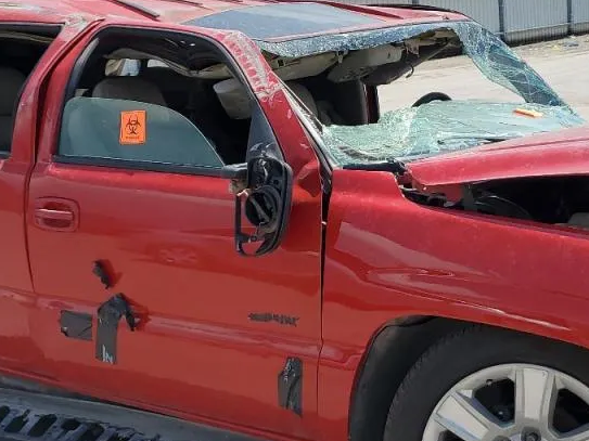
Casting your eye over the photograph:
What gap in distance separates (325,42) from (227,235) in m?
0.97

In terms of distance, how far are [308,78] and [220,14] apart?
604 mm

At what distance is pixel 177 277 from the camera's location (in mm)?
3735

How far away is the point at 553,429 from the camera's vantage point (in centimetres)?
305

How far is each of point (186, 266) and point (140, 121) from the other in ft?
1.97

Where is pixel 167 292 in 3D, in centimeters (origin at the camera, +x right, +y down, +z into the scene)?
(-43, 25, 378)

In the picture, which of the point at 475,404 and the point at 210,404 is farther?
the point at 210,404

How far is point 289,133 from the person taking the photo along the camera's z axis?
3.53 metres

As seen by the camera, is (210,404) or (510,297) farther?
(210,404)

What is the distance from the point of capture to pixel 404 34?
4531 mm

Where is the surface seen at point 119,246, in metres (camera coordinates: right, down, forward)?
(-0.61, 0.09, 3.85)

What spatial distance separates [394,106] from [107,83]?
1.44m

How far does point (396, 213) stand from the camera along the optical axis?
3.25 m

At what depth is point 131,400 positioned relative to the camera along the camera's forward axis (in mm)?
4092

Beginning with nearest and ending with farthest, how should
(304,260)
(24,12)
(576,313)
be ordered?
(576,313) → (304,260) → (24,12)

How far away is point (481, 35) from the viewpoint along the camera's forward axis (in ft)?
16.2

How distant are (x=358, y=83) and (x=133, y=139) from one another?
4.72 feet

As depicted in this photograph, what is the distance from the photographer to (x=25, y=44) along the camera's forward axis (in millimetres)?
4875

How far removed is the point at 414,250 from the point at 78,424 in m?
1.87

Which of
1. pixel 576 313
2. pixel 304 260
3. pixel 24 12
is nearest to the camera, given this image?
pixel 576 313

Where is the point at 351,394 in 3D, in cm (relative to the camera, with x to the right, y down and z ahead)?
(18, 55, 341)

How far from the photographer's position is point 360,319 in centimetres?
331

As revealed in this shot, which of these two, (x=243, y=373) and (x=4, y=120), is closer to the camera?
(x=243, y=373)
